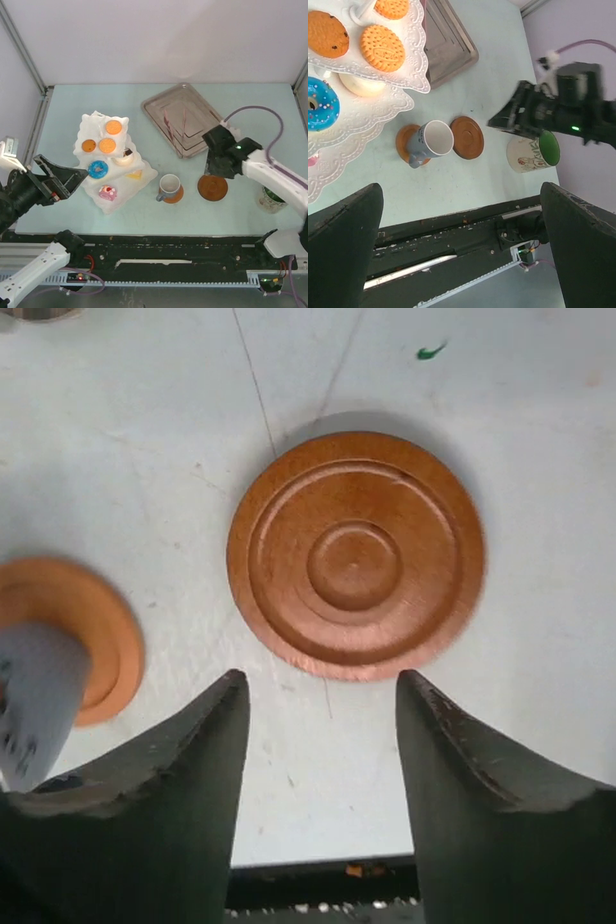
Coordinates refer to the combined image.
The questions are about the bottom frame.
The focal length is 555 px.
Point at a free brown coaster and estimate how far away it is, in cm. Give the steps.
Pixel: (356, 555)
Opposite edges: (228, 556), (484, 556)
Size in the image = 484 - 228 = 256 px
Real size ≈ 10.9 cm
Distance from the camera = focal length × real size / size in the image = 555 × 10.9 / 256 = 23.6 cm
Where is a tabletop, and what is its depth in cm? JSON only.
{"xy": [570, 475], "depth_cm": 22.3}
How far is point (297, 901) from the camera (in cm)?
33.0
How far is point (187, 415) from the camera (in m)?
0.23
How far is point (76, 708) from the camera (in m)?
0.25
